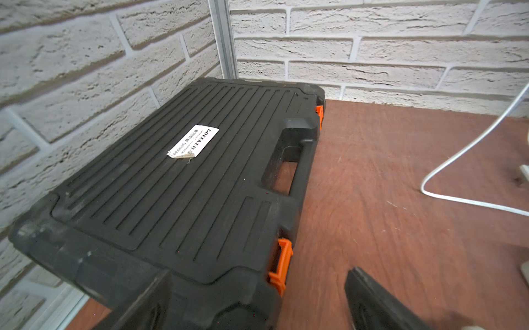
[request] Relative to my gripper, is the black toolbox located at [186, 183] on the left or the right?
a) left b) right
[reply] a
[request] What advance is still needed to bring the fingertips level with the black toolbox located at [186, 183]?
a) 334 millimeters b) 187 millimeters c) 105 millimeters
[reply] c
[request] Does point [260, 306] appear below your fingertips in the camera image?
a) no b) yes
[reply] b
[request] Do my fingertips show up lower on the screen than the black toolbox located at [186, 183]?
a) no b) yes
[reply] b
